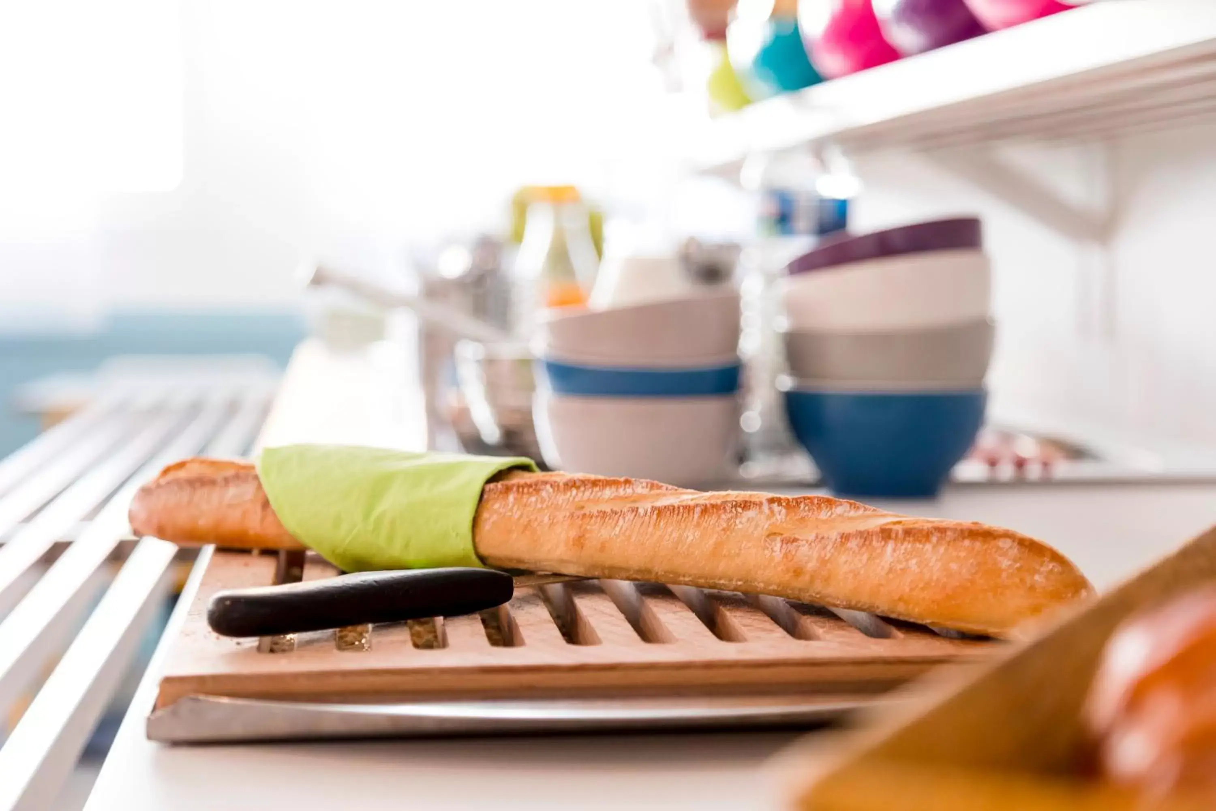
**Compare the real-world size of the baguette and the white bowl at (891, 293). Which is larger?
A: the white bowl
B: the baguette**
B

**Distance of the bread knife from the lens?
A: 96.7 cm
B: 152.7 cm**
A

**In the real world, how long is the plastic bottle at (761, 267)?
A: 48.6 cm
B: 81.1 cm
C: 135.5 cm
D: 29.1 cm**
D

